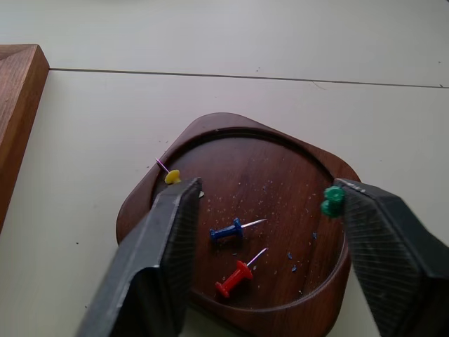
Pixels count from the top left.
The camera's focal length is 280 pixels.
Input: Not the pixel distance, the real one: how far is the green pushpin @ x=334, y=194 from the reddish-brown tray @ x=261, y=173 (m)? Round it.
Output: Around 0.05 meters
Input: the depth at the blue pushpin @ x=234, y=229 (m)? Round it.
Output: Around 0.12 meters
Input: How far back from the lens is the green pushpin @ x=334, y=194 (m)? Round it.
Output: Around 0.10 meters
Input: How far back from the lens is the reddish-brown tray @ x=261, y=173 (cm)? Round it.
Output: Around 14 centimeters
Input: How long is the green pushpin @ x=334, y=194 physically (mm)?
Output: Around 11 millimeters
